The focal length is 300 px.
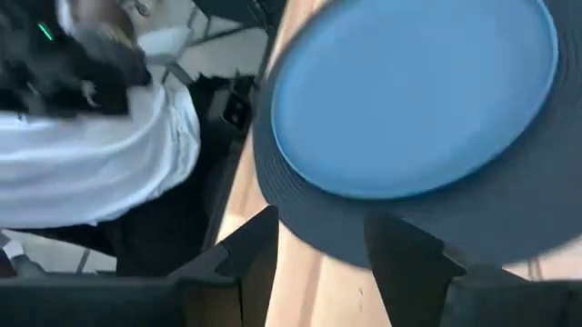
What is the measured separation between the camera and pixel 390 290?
84 mm

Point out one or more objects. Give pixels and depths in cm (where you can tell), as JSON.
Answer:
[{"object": "charger", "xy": [283, 209]}, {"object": "blue plate", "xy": [414, 94], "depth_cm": 28.6}]

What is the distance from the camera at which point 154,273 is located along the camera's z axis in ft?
1.759

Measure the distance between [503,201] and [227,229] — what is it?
27.2 centimetres

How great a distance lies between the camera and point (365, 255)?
253 mm

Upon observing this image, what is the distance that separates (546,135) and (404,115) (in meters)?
0.108

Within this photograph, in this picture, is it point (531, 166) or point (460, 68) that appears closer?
point (531, 166)

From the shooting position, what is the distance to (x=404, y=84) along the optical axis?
0.297 m

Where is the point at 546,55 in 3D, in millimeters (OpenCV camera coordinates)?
(198, -85, 227)

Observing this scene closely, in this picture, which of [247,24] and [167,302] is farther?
[247,24]

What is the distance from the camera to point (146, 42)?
2.779ft

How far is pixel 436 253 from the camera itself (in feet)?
0.223

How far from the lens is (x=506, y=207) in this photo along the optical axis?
0.698ft

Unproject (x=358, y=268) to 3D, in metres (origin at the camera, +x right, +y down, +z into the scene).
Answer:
(0.057, 0.089, 0.254)

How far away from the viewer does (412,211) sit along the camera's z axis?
0.246 meters

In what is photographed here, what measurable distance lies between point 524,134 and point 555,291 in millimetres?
240

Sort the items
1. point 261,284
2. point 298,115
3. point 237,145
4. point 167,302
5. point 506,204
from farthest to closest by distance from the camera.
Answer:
point 237,145, point 298,115, point 506,204, point 261,284, point 167,302
